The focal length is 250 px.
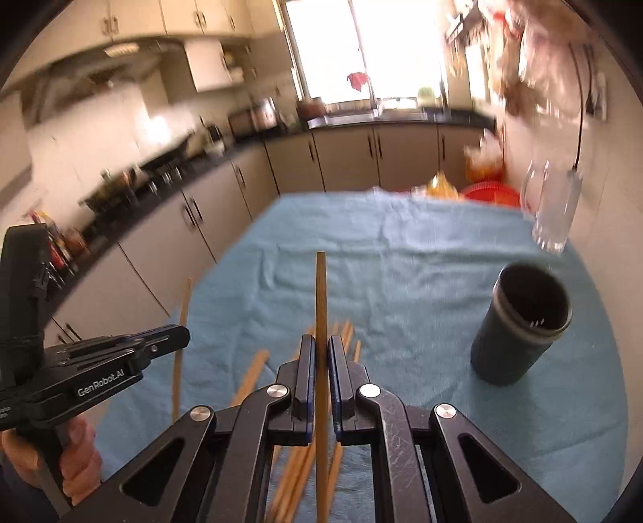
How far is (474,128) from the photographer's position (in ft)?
3.065

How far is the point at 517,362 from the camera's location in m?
0.152

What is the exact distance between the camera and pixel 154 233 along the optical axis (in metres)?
0.855

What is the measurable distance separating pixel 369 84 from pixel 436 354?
1830 millimetres

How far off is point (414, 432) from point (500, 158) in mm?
1266

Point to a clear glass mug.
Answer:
(553,209)

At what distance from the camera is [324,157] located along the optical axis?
4.578ft

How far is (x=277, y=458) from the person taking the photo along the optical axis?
0.594 feet

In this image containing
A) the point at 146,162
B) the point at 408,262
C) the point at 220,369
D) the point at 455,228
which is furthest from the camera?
the point at 146,162

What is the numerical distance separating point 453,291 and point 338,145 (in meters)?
1.304

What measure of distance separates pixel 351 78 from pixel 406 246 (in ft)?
5.104

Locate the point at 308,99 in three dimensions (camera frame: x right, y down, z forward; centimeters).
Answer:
(-6.0, -128.3, 144.0)

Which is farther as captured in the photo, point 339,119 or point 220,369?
point 339,119

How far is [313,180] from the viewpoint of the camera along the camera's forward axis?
154.0 cm

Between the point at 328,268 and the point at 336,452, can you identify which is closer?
the point at 336,452

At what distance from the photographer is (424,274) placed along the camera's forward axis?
0.321 metres

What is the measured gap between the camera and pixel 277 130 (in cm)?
148.6

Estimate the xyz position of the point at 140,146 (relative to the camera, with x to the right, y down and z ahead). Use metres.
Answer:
(-1.109, -0.828, 1.084)

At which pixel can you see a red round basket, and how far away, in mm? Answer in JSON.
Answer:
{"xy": [492, 192], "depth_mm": 693}
